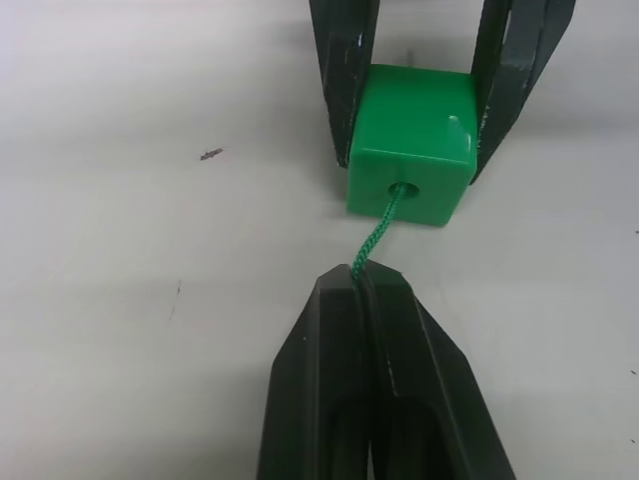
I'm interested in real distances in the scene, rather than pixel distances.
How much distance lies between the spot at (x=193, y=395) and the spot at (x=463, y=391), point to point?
61 mm

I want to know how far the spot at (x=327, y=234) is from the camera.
109 mm

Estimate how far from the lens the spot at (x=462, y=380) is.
63 mm

